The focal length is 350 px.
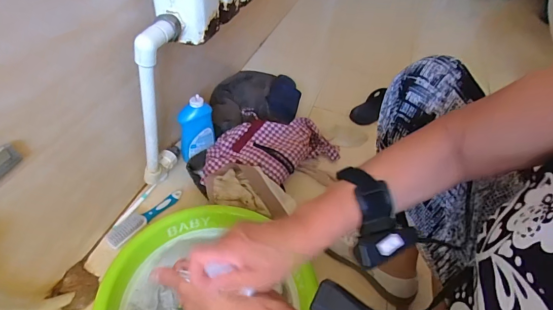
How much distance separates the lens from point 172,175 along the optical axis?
2.804 ft

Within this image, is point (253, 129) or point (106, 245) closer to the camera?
point (106, 245)

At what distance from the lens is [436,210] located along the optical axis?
478 millimetres

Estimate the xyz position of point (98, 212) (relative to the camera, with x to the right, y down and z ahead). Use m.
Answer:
(-0.365, 0.118, 0.703)

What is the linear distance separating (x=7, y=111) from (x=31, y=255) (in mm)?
257

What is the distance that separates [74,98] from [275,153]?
0.44m

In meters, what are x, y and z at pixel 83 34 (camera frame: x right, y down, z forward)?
(-0.295, -0.184, 0.522)

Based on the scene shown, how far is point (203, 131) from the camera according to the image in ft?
2.75

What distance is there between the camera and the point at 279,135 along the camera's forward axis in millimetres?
856

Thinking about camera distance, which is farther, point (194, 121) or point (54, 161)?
point (194, 121)

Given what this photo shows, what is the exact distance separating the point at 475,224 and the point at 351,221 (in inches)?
7.68

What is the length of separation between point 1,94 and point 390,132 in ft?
1.70

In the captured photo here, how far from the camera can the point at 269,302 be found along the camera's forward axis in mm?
352

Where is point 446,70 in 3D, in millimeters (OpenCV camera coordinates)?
(223, -112, 460)

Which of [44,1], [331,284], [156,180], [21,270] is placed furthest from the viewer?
[156,180]

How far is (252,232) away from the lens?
1.144ft

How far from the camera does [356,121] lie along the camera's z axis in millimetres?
1075

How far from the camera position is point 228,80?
1.09 metres

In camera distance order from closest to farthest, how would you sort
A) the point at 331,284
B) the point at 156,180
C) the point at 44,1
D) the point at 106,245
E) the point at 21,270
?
1. the point at 331,284
2. the point at 44,1
3. the point at 21,270
4. the point at 106,245
5. the point at 156,180

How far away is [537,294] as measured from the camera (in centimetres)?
24.7

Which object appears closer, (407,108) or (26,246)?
(407,108)

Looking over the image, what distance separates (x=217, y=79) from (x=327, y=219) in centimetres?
79.7

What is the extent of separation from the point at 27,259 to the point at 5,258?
0.154 ft
